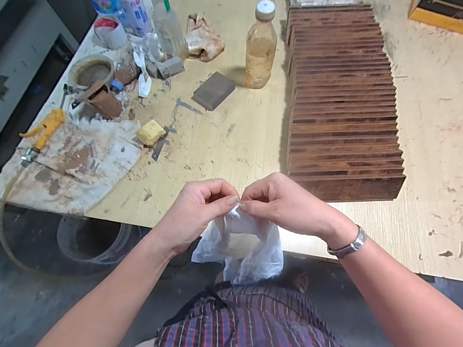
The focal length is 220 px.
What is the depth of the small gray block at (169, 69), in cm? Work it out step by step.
Edges: (159, 72), (182, 61)
True size ~ 7.3 cm
Size in the image = sqrt((182 - 159)**2 + (72 - 61)**2) = 25 px
Distance = focal length * true size / size in the image = 220 * 7.3 / 25 = 64.2 cm
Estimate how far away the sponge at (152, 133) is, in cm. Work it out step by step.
Edges: (141, 142), (159, 124)
True size ~ 6.3 cm
Size in the image = sqrt((159 - 141)**2 + (142 - 124)**2) = 25 px
Distance = focal length * true size / size in the image = 220 * 6.3 / 25 = 55.4 cm
